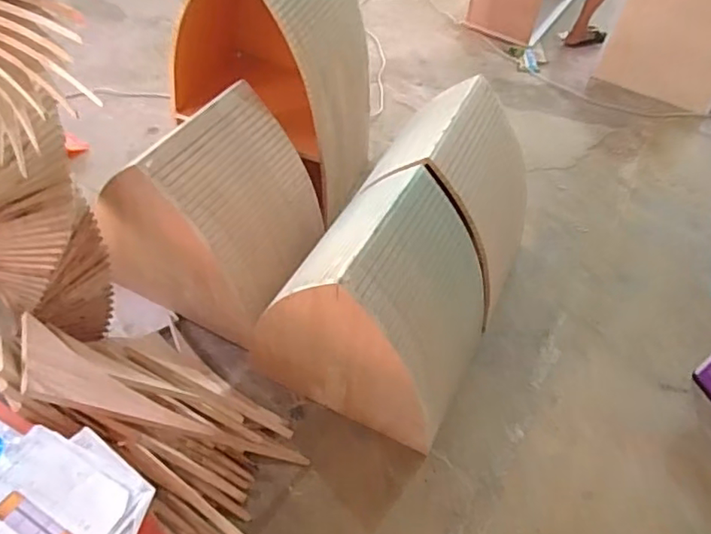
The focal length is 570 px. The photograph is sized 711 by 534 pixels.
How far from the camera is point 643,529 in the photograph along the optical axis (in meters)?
1.45

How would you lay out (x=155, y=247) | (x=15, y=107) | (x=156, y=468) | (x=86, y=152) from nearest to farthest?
(x=15, y=107) → (x=156, y=468) → (x=155, y=247) → (x=86, y=152)

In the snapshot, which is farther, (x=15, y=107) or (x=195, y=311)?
(x=195, y=311)

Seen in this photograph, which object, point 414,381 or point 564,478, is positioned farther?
point 564,478

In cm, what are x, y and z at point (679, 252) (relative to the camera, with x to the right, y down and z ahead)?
(118.2, -5.2, 203.6)

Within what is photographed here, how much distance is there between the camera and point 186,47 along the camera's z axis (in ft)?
5.71

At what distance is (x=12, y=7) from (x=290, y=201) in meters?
0.84

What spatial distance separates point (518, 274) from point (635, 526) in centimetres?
90.8

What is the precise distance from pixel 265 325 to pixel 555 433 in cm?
87.8

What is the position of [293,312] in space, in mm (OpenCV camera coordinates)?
(-150, 113, 1388)

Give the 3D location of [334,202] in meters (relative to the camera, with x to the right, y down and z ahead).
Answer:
(-0.072, -0.224, 2.057)

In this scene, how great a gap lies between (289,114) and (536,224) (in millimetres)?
973

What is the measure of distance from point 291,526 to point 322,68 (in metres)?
1.29

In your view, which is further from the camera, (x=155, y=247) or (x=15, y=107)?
(x=155, y=247)

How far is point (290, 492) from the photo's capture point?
1492mm

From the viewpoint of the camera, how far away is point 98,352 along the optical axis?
138.5 cm

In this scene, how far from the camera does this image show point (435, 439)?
158.6 centimetres

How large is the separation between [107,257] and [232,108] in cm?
53.7

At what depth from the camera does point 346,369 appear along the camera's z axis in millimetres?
1468

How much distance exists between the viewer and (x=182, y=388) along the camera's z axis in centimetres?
148.5

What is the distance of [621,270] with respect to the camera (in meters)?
1.99

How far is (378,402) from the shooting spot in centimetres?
146.8

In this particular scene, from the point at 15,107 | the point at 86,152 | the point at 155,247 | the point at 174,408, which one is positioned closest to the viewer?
the point at 15,107
